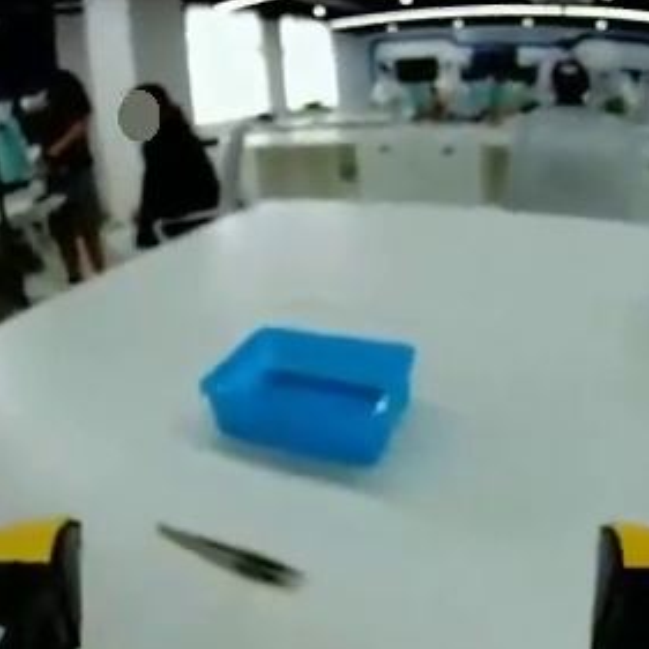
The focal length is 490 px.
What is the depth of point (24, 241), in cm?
208.9
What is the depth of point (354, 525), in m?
0.329
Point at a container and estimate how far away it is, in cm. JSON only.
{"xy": [308, 389], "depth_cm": 49.3}
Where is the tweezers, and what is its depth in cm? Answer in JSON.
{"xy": [232, 557], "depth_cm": 30.5}
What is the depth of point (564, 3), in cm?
435.5
